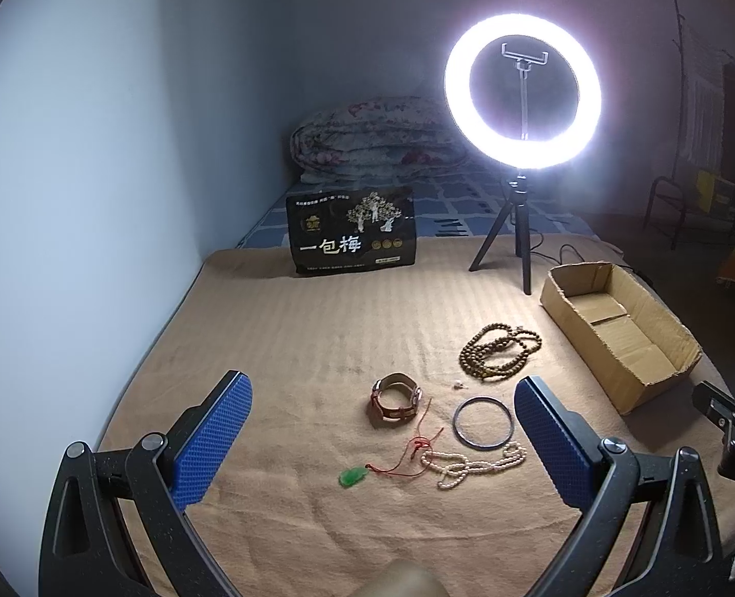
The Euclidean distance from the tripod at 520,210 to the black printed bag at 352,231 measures 29.6 cm.
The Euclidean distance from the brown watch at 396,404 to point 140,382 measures 37.6 cm.
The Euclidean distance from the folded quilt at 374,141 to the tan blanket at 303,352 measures 94.5 cm.
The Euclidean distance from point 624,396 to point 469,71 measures 48.2 cm.
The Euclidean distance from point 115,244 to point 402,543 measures 53.7 cm.
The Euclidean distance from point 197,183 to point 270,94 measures 57.8 cm.
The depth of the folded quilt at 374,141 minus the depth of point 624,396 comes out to 82.7 cm.
